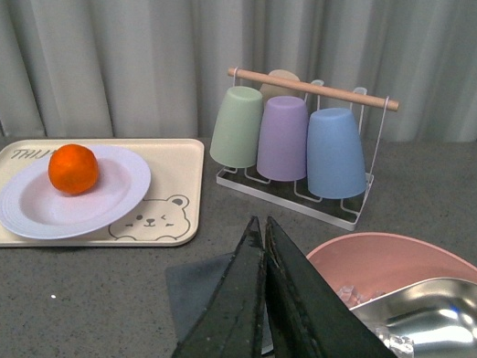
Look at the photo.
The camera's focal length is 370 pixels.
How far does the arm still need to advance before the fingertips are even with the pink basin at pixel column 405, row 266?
approx. 18.7 centimeters
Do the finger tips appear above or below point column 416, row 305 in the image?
above
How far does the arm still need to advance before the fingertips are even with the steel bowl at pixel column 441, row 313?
approx. 12.5 centimeters
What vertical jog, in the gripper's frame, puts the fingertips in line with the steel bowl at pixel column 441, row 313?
down by 22.1 centimeters
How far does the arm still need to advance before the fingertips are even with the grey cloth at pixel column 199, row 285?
approx. 21.3 centimeters
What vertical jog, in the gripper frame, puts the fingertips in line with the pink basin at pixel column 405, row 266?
down by 23.1 centimeters
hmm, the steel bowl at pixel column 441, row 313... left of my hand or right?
right
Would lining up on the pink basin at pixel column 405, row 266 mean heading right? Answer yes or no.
yes
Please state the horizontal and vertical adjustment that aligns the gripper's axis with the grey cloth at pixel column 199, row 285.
left by 3.6 centimeters and down by 29.2 centimeters
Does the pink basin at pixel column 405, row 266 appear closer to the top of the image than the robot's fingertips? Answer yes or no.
no
